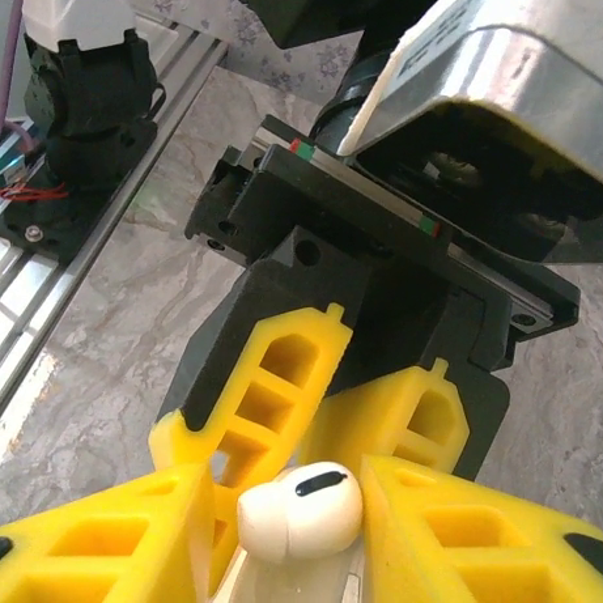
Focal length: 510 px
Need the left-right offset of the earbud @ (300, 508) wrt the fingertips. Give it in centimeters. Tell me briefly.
Probably 0.2 centimeters right.

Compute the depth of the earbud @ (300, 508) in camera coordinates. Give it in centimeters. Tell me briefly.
Looks like 8.8 centimeters.

